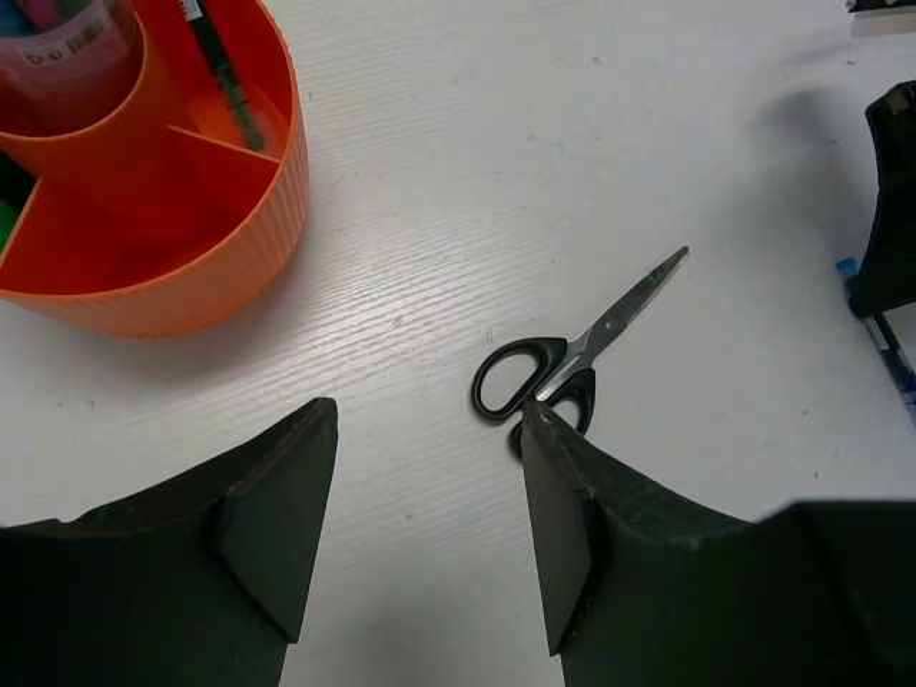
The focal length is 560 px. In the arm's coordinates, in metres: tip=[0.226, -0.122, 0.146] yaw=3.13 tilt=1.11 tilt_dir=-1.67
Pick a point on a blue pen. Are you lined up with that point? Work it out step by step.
Blue pen: pixel (898, 365)
Spot straight below the gripper: (391, 440)
Gap right in the image: about 0.296 m
Gap up in the image: about 0.046 m
Image right, in the arm's axes = (cos(yaw), sin(yaw)) = (cos(3.13), sin(3.13)) = (-1.000, 0.012)
Image up, in the arm's axes = (-sin(yaw), cos(yaw)) = (-0.012, -1.000)
Move = gap right * image right + gap up * image up = 0.296 * (-1.000, 0.012) + 0.046 * (-0.012, -1.000) = (-0.297, -0.042) m
Target = tip + move = (0.226, -0.122) + (-0.297, -0.042) = (-0.071, -0.164) m
Distance to move = sqrt((-0.297)^2 + (-0.042)^2) = 0.300 m
Lined up (within 0.02 m)? 0.300 >= 0.02, so no
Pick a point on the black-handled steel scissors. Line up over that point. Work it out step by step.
Black-handled steel scissors: pixel (564, 375)
Spot straight below the gripper: (391, 440)
Gap right in the image: about 0.090 m
Gap up in the image: about 0.034 m
Image right, in the arm's axes = (cos(yaw), sin(yaw)) = (cos(3.13), sin(3.13)) = (-1.000, 0.012)
Image up, in the arm's axes = (-sin(yaw), cos(yaw)) = (-0.012, -1.000)
Move = gap right * image right + gap up * image up = 0.090 * (-1.000, 0.012) + 0.034 * (-0.012, -1.000) = (-0.090, -0.033) m
Target = tip + move = (0.226, -0.122) + (-0.090, -0.033) = (0.136, -0.155) m
Distance to move = sqrt((-0.090)^2 + (-0.033)^2) = 0.096 m
Lined up to begin with (within 0.02 m)? 0.096 >= 0.02, so no
